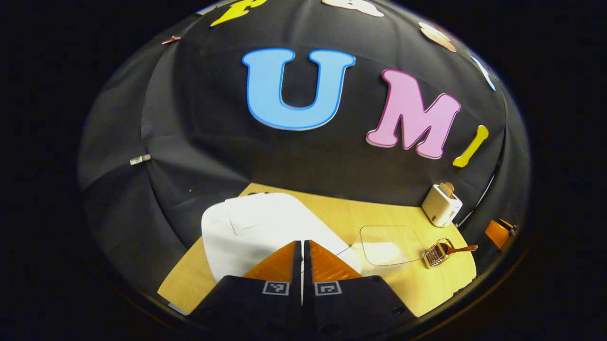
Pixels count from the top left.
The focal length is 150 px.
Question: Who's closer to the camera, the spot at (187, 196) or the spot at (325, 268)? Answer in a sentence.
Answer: I'd say the spot at (325, 268).

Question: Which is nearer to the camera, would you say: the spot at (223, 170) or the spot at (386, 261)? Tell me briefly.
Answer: The spot at (386, 261), it seems.

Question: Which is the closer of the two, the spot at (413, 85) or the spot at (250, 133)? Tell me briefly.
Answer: The spot at (413, 85), I think.

